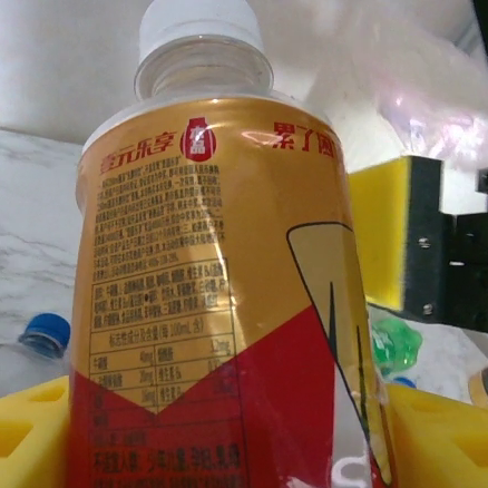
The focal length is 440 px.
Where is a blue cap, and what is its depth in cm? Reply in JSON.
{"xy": [51, 325], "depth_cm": 30.0}
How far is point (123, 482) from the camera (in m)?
0.061
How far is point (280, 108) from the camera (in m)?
0.074
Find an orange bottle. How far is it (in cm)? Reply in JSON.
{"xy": [227, 411], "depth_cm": 5.9}
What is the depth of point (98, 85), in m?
0.536
